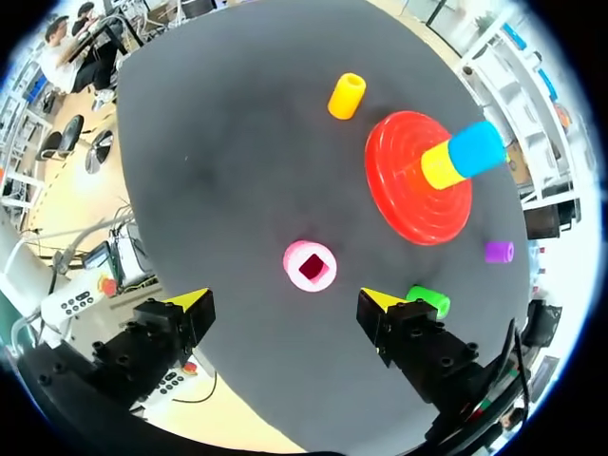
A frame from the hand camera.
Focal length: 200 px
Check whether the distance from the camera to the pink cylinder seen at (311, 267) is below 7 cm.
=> No.
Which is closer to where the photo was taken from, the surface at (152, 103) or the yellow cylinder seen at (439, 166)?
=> The yellow cylinder seen at (439, 166).
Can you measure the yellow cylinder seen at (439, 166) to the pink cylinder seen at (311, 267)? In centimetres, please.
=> 16.5 cm.
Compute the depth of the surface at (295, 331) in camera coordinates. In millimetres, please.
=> 185 mm.
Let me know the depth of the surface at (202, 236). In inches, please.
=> 7.4 in.
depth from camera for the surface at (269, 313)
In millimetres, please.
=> 186 mm.
